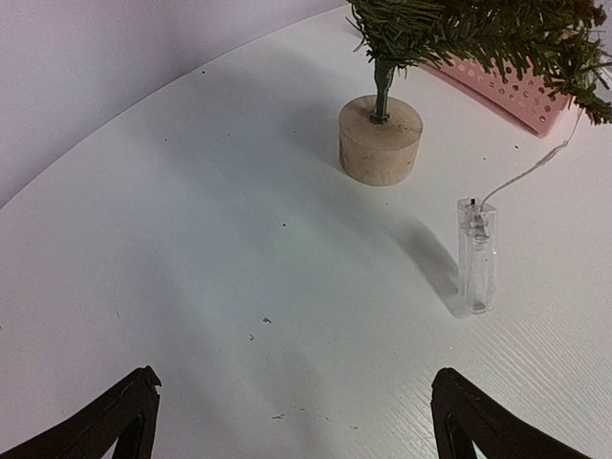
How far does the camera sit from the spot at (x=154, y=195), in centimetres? 31.3
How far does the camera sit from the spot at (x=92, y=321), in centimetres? 24.7
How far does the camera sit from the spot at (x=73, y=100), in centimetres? 35.7
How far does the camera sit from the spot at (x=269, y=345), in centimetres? 22.6
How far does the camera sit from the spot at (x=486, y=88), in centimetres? 32.8
